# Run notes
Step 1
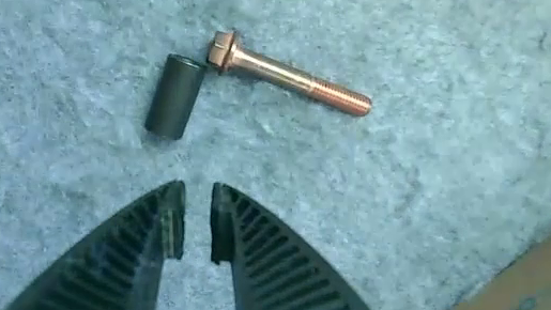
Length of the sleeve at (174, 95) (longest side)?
Around 37 mm long.

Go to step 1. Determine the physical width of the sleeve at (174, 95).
Maybe 18 mm.

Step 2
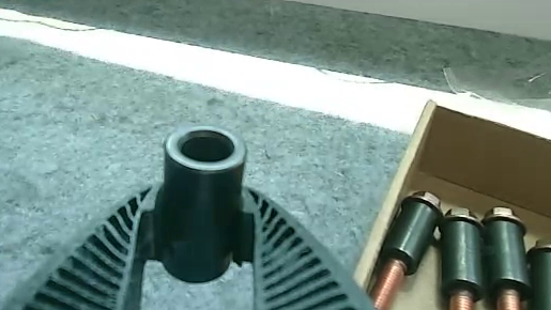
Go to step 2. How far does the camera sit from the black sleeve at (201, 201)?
About 110 mm from the camera.

